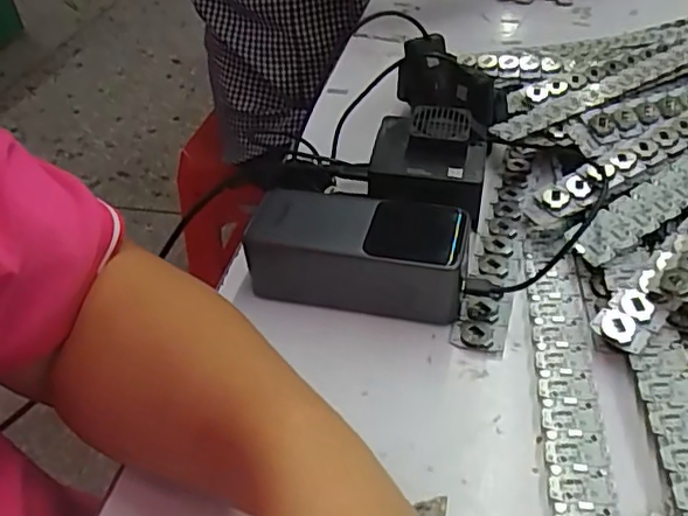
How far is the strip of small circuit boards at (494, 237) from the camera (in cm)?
43.7
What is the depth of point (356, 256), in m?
0.373
